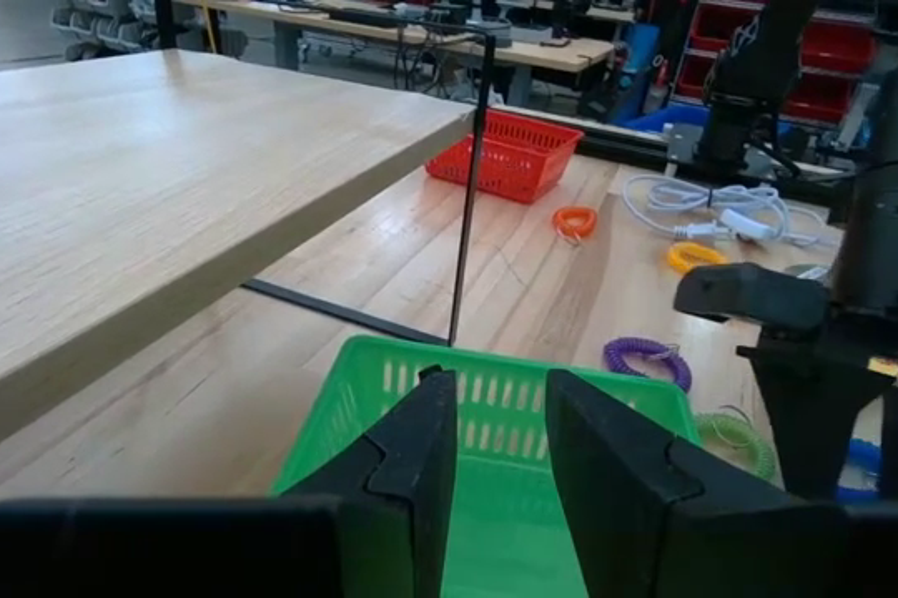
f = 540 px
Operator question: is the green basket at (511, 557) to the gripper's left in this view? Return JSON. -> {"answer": false}
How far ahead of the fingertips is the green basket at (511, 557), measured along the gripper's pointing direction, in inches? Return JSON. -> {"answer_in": 3.3}
